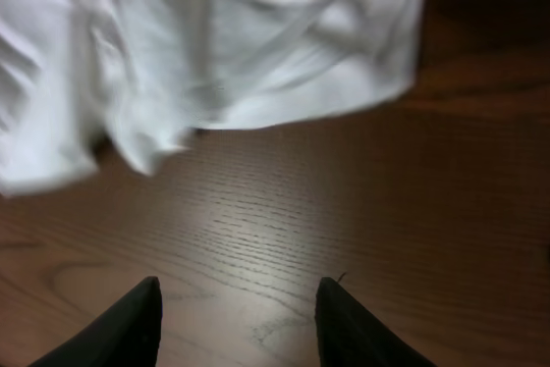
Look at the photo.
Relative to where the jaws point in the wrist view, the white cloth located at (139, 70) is 4.3 cm up.
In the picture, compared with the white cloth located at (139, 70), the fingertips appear lower.
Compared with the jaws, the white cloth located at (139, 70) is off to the left.
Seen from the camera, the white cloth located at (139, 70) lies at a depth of 25.8 cm.
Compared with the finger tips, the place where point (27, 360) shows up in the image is lower.
